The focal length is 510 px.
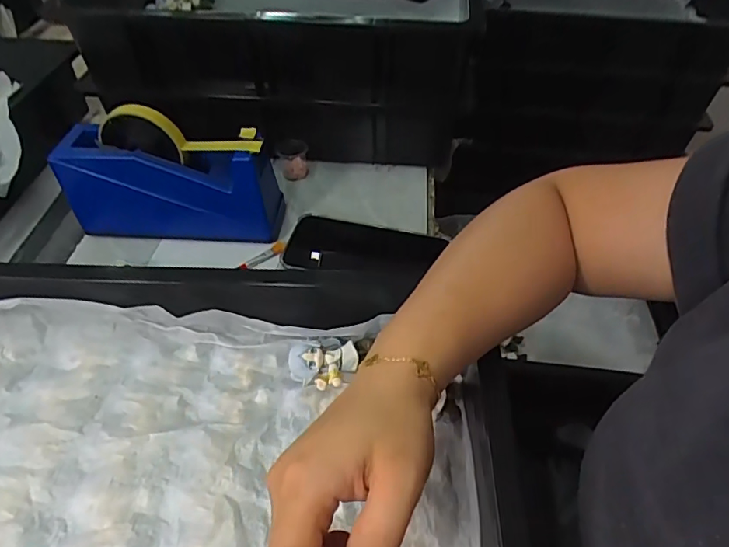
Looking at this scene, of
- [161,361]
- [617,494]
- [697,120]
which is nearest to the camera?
[617,494]

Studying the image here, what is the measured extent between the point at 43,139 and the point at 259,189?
302 mm

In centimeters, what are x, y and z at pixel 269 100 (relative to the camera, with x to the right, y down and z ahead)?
(-10.1, -18.3, 53.5)

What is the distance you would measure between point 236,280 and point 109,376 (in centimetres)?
12.2

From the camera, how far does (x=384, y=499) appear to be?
0.197 metres

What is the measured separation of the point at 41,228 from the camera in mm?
516

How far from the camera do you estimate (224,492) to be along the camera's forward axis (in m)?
0.326

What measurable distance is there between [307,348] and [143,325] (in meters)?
0.138

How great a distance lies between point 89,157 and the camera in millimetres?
453

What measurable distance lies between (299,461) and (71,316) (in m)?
0.289

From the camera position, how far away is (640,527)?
0.213 m

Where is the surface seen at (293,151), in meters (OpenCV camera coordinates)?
(-0.081, -0.138, 0.573)

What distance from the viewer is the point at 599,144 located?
86.7cm

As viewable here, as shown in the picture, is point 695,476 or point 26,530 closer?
point 695,476

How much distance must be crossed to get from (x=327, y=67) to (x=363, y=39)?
121 millimetres

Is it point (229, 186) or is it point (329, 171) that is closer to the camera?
point (229, 186)

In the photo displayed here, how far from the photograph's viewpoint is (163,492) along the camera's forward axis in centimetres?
32.8

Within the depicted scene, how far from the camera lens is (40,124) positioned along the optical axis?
576 millimetres

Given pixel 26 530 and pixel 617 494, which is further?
pixel 26 530

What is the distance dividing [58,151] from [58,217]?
0.289 feet

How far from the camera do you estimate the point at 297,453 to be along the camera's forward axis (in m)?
0.210

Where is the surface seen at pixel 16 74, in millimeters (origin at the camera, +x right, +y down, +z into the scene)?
(-438, -250, 637)

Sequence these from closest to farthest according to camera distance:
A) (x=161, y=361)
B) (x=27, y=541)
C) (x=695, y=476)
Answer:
1. (x=695, y=476)
2. (x=27, y=541)
3. (x=161, y=361)
